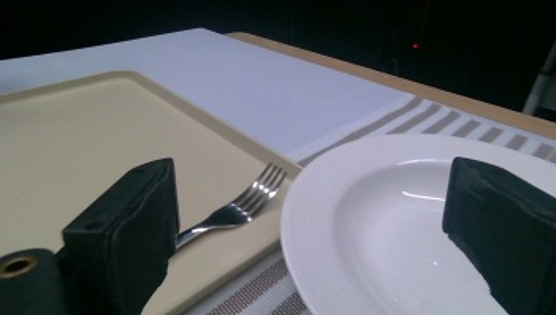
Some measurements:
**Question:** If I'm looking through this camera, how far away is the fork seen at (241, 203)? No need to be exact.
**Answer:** Its depth is about 250 millimeters.

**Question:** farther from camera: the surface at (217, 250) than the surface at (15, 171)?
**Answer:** No

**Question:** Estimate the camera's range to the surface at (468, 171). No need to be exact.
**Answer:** Maybe 85 millimeters.

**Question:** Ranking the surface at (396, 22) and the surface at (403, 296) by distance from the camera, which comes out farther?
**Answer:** The surface at (396, 22), it's more distant.

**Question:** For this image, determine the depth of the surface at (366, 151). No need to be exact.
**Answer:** Roughly 253 millimeters from the viewpoint.

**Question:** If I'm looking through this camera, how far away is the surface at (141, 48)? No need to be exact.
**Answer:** About 592 millimeters.

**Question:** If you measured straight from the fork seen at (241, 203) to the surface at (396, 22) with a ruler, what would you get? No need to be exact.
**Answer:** It comes to 1744 millimeters.

